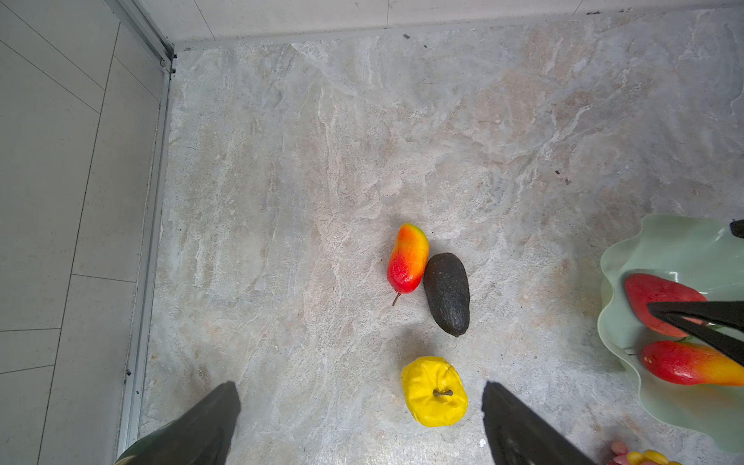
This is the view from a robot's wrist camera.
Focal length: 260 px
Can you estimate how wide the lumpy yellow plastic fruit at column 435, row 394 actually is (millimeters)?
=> About 61 mm
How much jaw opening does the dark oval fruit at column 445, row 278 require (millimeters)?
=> About 49 mm
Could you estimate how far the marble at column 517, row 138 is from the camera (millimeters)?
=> About 387 mm
